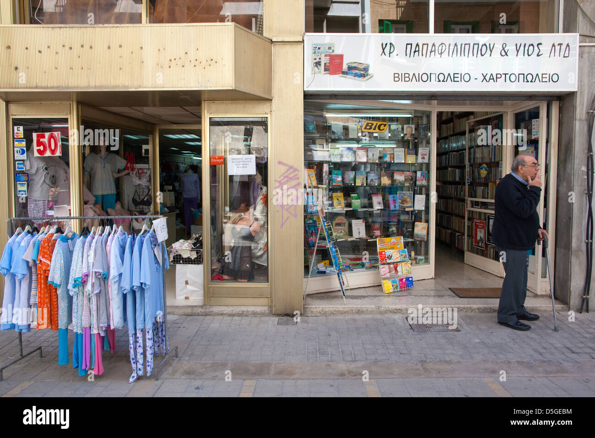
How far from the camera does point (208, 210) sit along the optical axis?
19.7 ft

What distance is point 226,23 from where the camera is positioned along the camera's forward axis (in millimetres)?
5270

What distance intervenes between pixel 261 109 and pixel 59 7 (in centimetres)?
323

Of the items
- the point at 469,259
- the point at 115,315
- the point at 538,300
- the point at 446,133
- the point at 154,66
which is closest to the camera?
the point at 115,315

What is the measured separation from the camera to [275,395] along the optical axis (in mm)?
3830

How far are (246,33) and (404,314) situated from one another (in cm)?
441

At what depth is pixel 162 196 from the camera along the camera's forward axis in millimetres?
9125

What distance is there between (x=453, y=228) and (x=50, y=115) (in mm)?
8563

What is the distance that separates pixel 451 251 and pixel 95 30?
27.7 ft

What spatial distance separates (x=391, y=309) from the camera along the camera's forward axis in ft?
19.8

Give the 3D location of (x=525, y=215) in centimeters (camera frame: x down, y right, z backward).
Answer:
(-5, 284, -520)

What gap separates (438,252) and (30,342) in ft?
26.5

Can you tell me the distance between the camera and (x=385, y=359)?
4.56 m

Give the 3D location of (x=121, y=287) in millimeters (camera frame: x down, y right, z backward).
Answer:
(648, -1674, -3988)

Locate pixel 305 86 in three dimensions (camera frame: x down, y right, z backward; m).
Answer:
(-1.86, 0.12, -5.88)

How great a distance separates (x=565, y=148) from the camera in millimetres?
6148

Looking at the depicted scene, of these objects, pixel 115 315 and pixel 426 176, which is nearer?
pixel 115 315

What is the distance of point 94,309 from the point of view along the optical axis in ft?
13.2

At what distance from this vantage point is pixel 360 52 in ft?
19.2

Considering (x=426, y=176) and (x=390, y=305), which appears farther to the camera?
(x=426, y=176)

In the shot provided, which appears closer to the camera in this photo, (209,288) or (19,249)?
(19,249)

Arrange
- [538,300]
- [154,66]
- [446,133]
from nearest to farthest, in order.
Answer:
[154,66] < [538,300] < [446,133]

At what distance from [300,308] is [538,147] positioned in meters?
4.51
